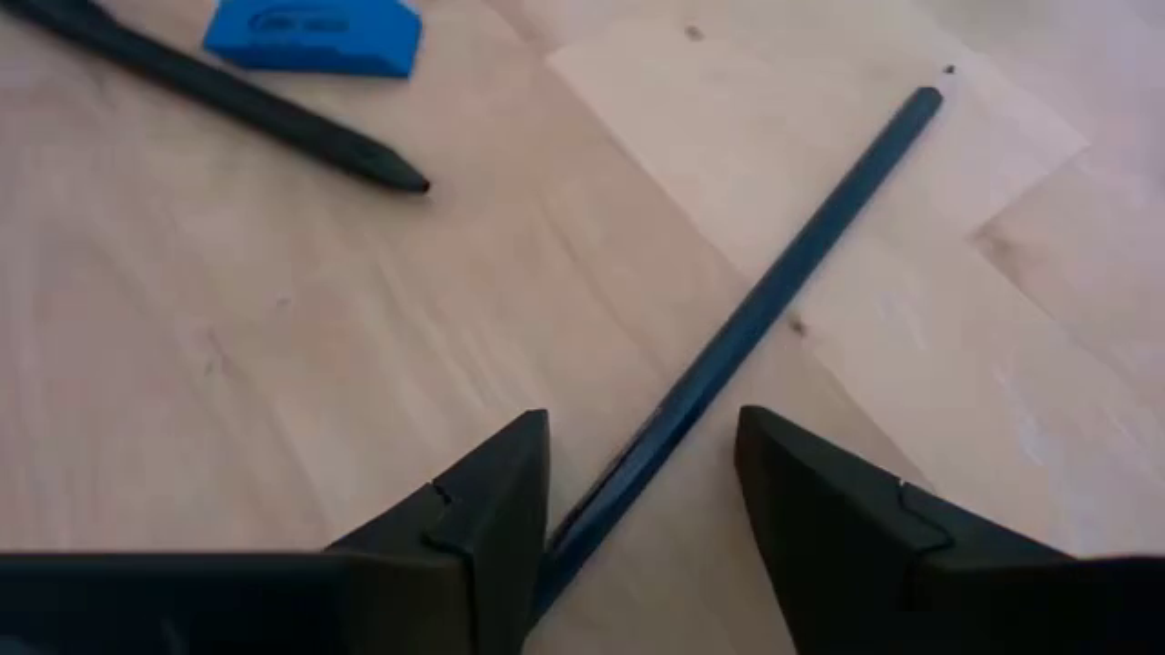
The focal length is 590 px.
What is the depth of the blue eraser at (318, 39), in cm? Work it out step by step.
True size ≈ 4.9 cm
Edge pixels: (204, 39), (419, 39)
Apparent size = 419 − 204 = 215 px
Distance = focal length × true size / apparent size = 590 × 4.9 / 215 = 13.4 cm
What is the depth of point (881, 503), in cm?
6.8
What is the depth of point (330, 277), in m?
0.118
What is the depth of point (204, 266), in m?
0.118
